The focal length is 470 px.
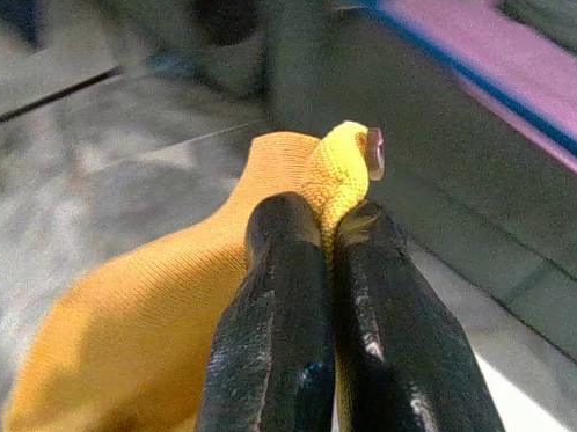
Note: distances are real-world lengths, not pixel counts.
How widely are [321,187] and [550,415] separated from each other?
0.987 metres

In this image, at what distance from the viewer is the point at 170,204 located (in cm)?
100.8

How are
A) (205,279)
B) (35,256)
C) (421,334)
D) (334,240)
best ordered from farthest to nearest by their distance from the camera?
(35,256)
(205,279)
(334,240)
(421,334)

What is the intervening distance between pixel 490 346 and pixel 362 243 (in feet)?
3.206

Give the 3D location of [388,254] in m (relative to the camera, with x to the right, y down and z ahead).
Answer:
(0.016, 0.006, 0.073)

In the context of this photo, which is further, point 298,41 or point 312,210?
point 298,41

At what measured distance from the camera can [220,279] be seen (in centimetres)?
10.9

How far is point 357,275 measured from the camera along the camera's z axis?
0.228 feet

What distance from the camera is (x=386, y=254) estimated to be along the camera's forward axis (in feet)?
0.239

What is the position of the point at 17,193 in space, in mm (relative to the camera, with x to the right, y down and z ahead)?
(-551, -45, 950)

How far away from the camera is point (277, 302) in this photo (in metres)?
0.064

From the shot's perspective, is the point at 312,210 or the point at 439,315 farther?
the point at 312,210

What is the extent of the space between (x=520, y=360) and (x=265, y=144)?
0.977 m

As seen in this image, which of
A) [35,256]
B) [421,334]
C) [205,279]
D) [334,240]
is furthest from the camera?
[35,256]

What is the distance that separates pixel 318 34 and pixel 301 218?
913mm

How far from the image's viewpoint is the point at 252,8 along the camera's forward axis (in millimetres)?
817

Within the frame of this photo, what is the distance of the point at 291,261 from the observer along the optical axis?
0.229ft

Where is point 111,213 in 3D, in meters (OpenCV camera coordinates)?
(-0.363, -0.005, 0.963)

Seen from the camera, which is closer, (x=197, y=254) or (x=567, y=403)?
(x=197, y=254)

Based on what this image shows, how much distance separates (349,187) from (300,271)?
0.026 m

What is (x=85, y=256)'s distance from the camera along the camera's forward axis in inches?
35.09

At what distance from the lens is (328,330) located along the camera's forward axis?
0.208ft
